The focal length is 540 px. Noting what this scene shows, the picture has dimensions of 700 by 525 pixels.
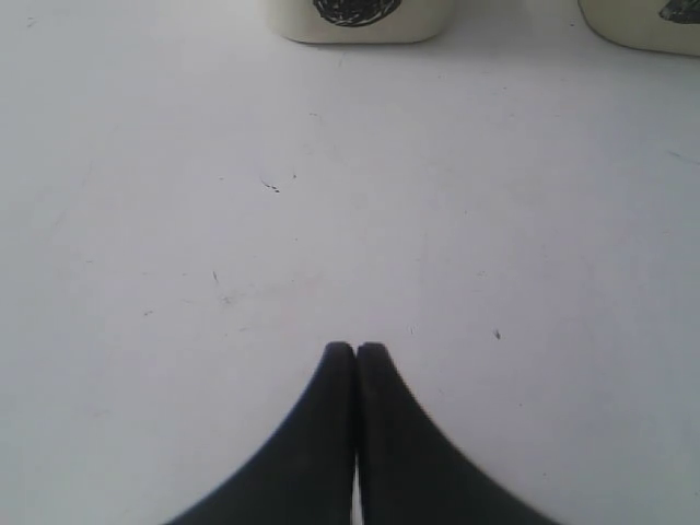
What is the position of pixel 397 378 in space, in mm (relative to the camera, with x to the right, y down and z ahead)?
(9, 25, 98)

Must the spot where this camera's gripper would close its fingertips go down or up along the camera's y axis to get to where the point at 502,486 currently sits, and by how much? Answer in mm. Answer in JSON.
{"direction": "down", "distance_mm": 62}

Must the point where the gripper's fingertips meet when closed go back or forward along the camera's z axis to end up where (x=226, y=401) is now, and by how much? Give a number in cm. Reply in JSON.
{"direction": "forward", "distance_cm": 10.1}

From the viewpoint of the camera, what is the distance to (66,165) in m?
0.311

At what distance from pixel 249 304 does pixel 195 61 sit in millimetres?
226

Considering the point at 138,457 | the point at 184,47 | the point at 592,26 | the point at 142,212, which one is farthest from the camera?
the point at 592,26

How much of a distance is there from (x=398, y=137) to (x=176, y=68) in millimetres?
170

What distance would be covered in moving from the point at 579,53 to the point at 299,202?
0.296 meters

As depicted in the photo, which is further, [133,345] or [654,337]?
[654,337]

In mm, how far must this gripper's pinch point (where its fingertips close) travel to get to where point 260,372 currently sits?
121

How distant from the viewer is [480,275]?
0.278 metres

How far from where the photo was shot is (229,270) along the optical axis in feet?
0.877

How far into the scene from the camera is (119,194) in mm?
299

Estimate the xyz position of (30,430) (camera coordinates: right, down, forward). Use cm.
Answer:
(-12.2, 7.4, 20.8)

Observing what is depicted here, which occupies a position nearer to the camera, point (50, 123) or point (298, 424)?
point (298, 424)

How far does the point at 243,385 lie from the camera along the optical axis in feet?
0.743

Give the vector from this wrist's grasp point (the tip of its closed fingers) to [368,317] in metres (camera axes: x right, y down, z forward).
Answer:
(0.008, 0.006, 0.134)

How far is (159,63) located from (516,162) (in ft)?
0.857

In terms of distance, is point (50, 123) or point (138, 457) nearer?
point (138, 457)

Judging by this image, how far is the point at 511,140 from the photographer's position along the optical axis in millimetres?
361

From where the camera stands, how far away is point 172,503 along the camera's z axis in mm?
194

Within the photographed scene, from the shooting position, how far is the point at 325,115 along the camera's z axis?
366 millimetres

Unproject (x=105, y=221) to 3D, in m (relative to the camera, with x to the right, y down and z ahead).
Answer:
(-0.127, -0.009, 0.284)

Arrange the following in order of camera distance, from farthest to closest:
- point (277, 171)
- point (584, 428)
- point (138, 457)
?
point (277, 171) → point (584, 428) → point (138, 457)

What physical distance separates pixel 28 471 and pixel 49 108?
0.236 m

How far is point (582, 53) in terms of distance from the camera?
0.451 metres

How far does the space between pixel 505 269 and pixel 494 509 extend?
23.0cm
